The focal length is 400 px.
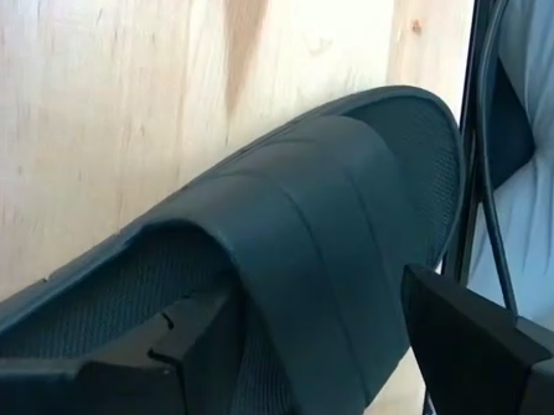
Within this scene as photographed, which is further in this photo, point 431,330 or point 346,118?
point 346,118

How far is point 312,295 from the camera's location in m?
0.12

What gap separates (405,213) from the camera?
5.95 inches

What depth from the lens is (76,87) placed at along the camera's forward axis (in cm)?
12.9

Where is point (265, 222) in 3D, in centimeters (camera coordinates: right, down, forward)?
(-0.3, 0.4, 11.0)

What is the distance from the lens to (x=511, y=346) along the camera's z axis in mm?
62

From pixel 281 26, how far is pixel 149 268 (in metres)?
0.10

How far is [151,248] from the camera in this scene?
127 mm

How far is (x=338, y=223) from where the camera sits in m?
0.12

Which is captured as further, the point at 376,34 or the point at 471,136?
the point at 471,136

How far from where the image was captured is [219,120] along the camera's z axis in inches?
5.92

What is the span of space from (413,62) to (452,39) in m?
0.03

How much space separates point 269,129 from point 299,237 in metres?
0.06

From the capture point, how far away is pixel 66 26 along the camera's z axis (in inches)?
4.97

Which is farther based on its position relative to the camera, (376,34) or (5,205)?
(376,34)

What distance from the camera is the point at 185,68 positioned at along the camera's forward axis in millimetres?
143

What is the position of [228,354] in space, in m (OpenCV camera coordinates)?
(-0.010, 0.031, 0.084)

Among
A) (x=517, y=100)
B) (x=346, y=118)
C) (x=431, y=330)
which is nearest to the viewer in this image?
(x=431, y=330)

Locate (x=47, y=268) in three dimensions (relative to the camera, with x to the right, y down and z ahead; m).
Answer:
(-0.073, 0.020, 0.132)

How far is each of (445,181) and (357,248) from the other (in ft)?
0.25

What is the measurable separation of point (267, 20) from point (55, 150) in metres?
0.09

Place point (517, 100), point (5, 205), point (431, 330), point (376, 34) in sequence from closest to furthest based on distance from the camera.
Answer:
1. point (431, 330)
2. point (5, 205)
3. point (376, 34)
4. point (517, 100)

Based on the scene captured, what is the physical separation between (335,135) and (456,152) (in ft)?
0.25
